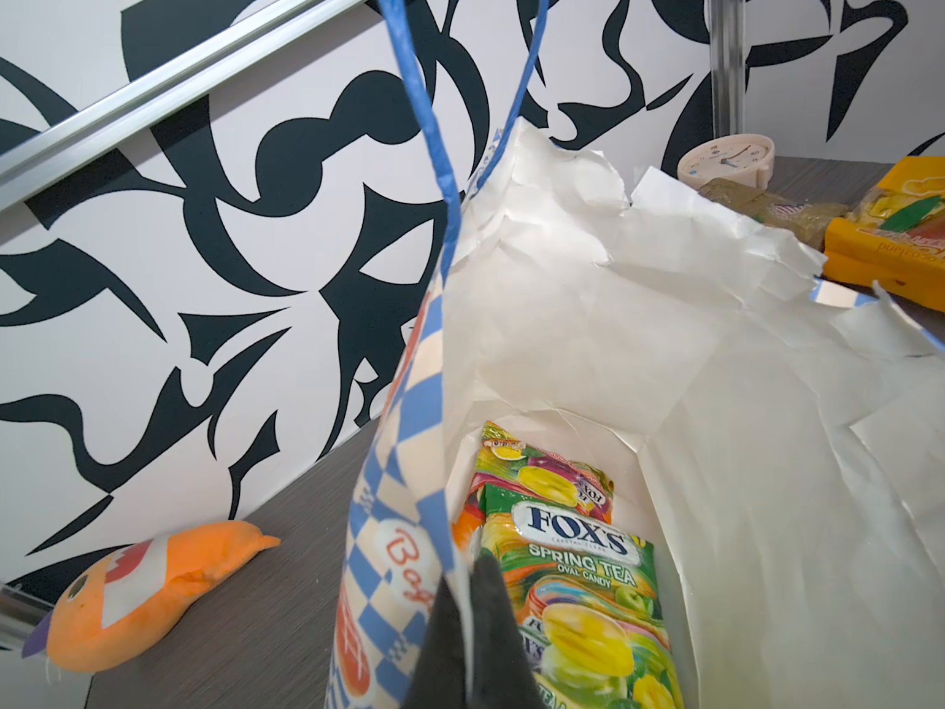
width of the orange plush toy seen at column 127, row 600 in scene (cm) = 10
